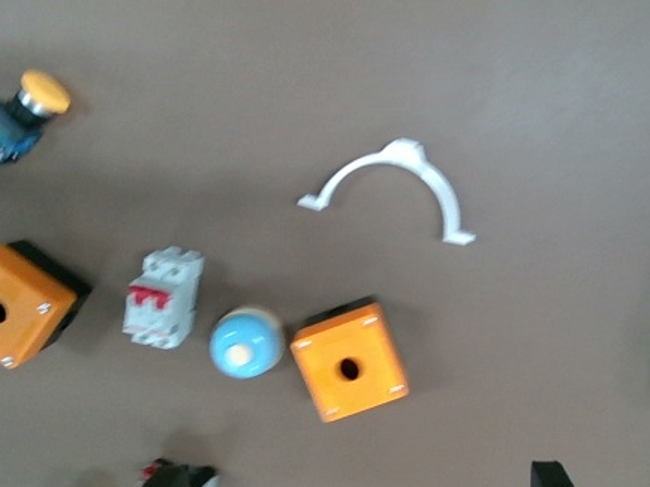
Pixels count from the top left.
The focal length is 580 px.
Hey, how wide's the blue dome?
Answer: 64mm
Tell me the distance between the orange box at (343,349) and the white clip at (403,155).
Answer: 174mm
